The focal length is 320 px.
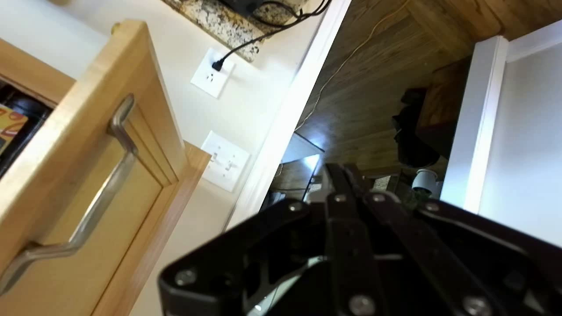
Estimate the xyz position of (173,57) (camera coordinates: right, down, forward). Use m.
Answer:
(-0.284, -0.264, 0.835)

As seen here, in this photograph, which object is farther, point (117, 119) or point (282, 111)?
point (282, 111)

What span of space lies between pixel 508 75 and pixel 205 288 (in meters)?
2.006

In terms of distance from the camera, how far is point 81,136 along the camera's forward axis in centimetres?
17.9

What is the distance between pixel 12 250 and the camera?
16.3cm

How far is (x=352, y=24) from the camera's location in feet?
6.693

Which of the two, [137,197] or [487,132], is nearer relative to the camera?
[137,197]

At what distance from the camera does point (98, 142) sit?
0.647 ft

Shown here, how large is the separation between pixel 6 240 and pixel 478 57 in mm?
2097

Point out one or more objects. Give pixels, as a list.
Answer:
- handle [103, 197]

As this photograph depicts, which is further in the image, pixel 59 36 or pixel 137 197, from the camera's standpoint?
pixel 59 36

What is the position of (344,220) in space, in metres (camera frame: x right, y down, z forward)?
(0.020, 0.020, 0.106)

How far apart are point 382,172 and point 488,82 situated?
2.390 m

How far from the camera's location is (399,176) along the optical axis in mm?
3605

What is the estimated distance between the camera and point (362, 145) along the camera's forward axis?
351.8cm

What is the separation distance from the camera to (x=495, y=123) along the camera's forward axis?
1.574 metres

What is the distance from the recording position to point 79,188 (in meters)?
0.196

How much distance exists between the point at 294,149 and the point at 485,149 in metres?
2.939
